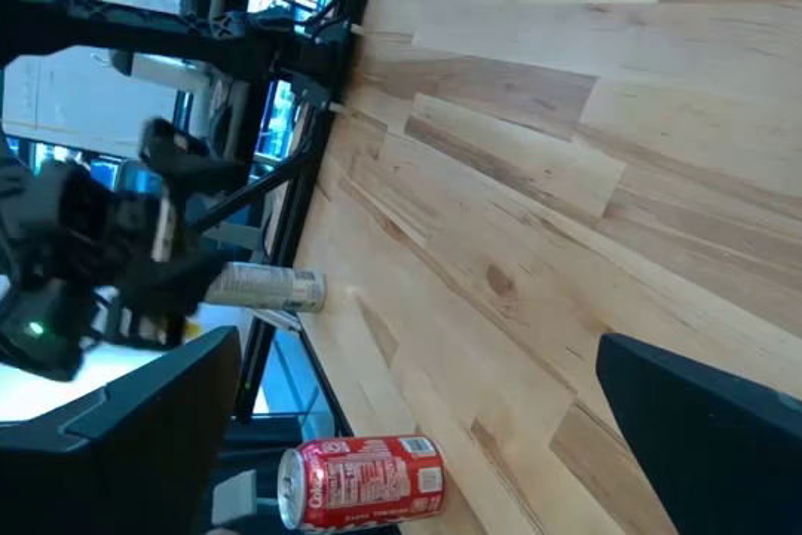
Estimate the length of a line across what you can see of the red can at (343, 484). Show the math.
Real size ~ 13.0 cm
Endpoints: (277, 488), (443, 479)
Size in the image = sqrt((443 - 277)**2 + (488 - 479)**2) = 166 px
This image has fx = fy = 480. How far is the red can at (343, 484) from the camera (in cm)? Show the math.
Depth = focal length * real size / size in the image = 480 * 13.0 / 166 = 37.6 cm
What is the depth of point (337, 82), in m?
0.681
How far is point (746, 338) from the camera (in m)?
0.218
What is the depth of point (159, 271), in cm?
34.6
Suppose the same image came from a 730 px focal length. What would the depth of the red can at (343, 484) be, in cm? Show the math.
Depth = focal length * real size / size in the image = 730 * 13.0 / 166 = 57.2 cm
